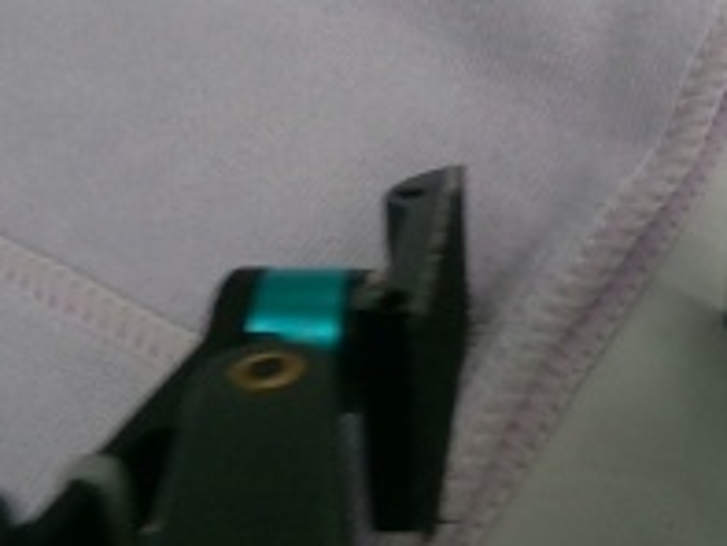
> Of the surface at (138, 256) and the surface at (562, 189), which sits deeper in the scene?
The surface at (138, 256)
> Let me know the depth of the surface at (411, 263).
Approximately 0.080m
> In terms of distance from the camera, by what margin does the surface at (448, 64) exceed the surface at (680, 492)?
Approximately 0.027m
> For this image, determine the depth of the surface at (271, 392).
Approximately 0.068m
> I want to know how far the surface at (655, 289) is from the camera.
Approximately 0.095m
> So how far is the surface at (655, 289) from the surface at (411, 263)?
Approximately 0.034m
